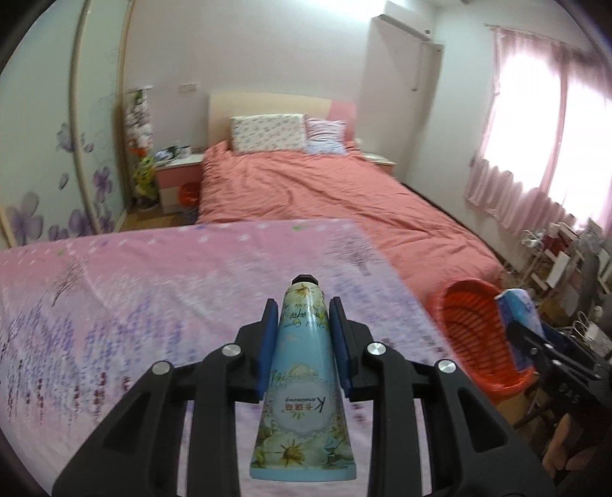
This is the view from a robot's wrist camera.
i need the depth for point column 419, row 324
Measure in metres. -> 0.312
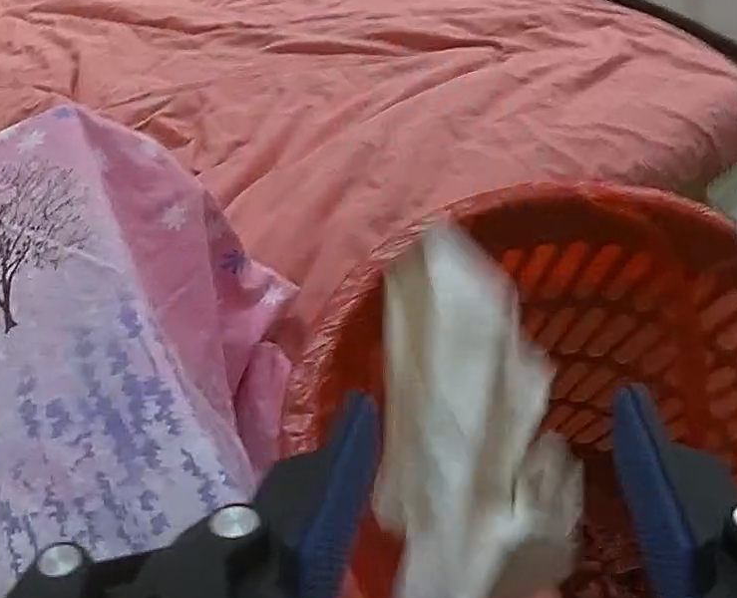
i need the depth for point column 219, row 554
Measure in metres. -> 0.075
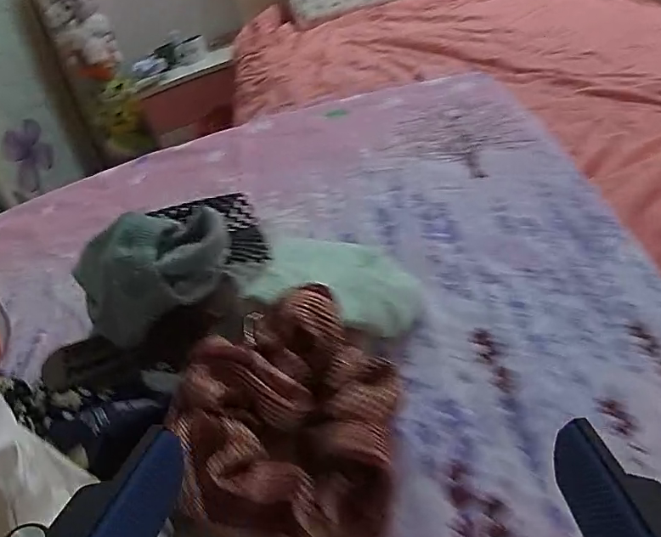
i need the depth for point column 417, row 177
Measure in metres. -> 0.334
